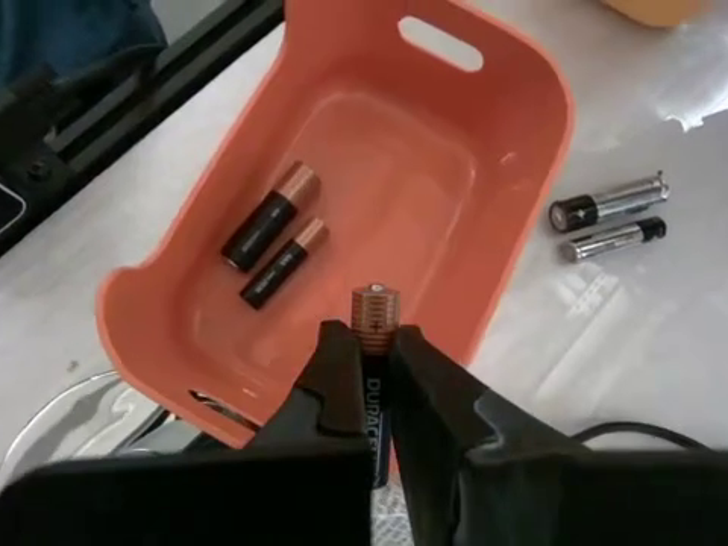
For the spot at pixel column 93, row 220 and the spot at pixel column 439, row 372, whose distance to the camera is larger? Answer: the spot at pixel column 93, row 220
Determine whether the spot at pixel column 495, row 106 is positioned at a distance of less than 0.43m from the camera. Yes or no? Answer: yes
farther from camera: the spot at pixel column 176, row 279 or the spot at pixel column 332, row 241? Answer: the spot at pixel column 332, row 241
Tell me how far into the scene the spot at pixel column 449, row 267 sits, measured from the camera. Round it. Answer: 0.20m
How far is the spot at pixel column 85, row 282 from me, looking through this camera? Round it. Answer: 0.19m
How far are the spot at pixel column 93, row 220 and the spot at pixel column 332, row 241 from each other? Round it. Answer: 0.10m
